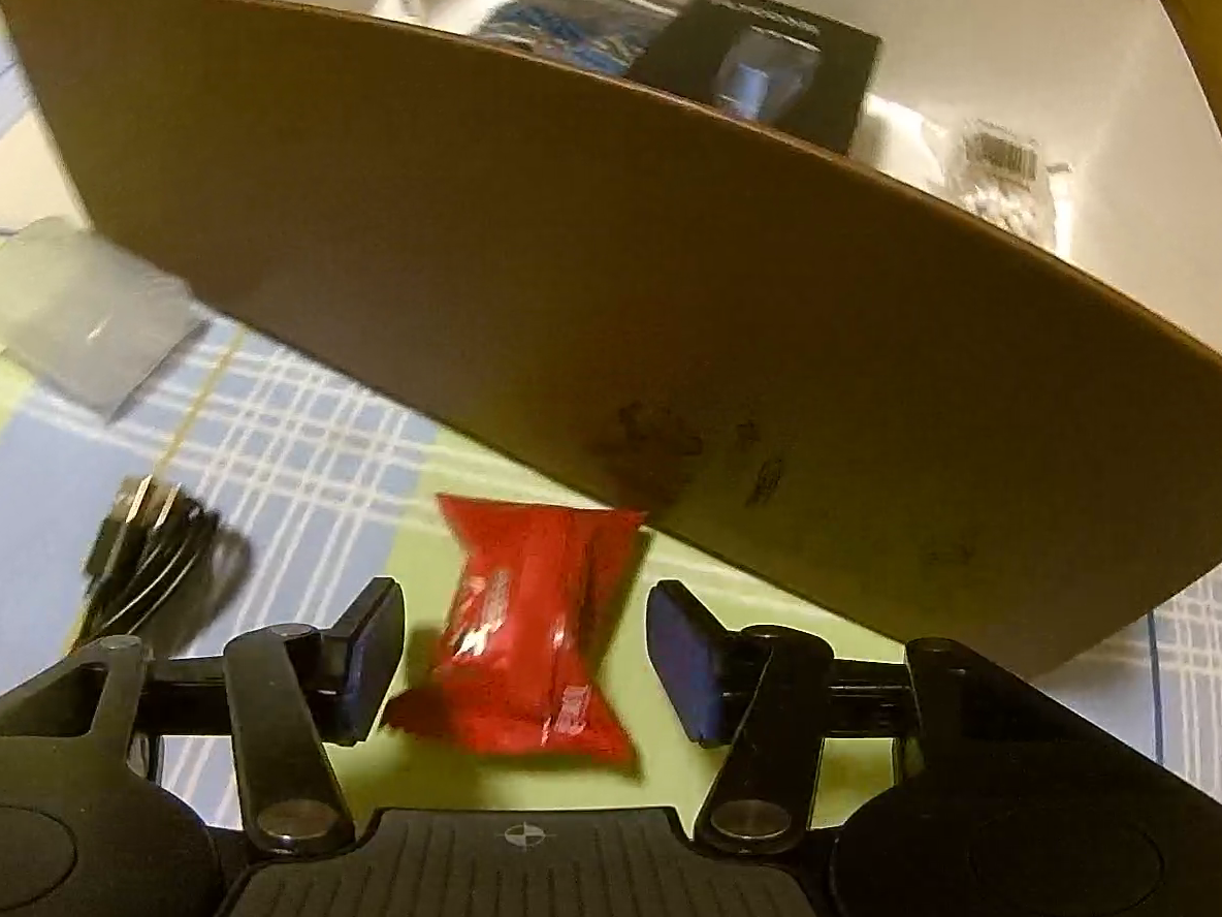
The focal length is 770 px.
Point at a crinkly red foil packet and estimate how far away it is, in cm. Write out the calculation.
Location: (537, 628)
Edge pixels: (508, 758), (530, 504)
Size in the image = √((530 − 508)² + (758 − 504)²) = 255 px
True size ≈ 4.8 cm
Depth = focal length × true size / size in the image = 770 × 4.8 / 255 = 14.5 cm
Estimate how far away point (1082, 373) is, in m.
0.089
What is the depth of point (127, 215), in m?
0.220
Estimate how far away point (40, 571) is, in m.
0.183
